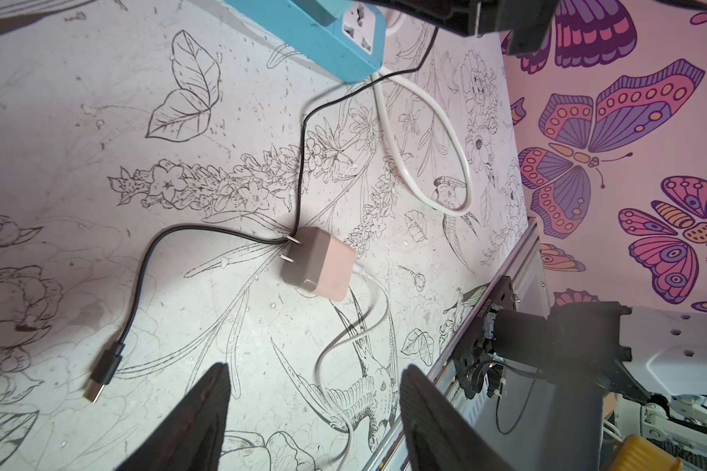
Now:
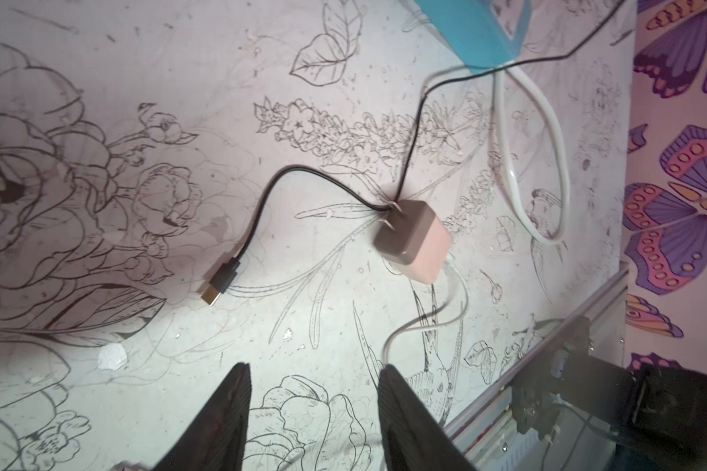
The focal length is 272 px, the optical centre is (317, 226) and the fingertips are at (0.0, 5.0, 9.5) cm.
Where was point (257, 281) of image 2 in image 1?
[152, 355]
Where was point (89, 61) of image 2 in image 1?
out of view
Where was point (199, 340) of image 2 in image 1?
[93, 439]
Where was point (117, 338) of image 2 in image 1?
out of view
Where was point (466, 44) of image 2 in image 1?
[333, 66]
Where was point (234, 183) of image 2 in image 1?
[101, 264]
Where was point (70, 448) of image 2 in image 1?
out of view
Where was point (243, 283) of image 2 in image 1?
[137, 362]
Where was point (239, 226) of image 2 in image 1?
[118, 306]
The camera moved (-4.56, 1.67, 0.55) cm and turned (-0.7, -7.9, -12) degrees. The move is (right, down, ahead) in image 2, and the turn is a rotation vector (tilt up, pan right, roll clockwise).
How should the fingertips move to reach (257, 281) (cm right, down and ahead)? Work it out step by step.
Same point in image 1: (152, 355)
Lens distortion: small
With the camera's turn undone = (152, 355) rotated by (0.7, 7.9, 12) degrees = (180, 311)
Shift in x = 180 - 257 = -77 px
Pixels from centre = 180 - 317 = -137 px
Depth = (focal length * move right - pixels from centre * move ahead) / shift = (272 * (-4.56) - (-137) * 0.55) / (-77) = (-1240.32 - (-75.35)) / (-77) = -1164.97 / (-77) = 15.1 cm
Right of the camera: about -3.3 cm
Down from the camera: about 2.9 cm
From the fingertips = (right, down, depth) - fingertips = (-3.3, 2.9, 15.1) - (0.0, 5.0, 9.5) = (-3.3, -2.1, 5.6) cm
Between the fingers? no
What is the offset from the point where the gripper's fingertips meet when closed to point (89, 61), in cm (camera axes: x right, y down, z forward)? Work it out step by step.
Same point in image 1: out of view, so can't triangulate
Estimated depth: about 11.1 cm
Right of the camera: about -9.3 cm
Down from the camera: about -6.3 cm
From the fingertips = (right, down, depth) - fingertips = (-9.3, -6.3, 11.1) - (0.0, 5.0, 9.5) = (-9.3, -11.3, 1.6) cm
Between the fingers? no
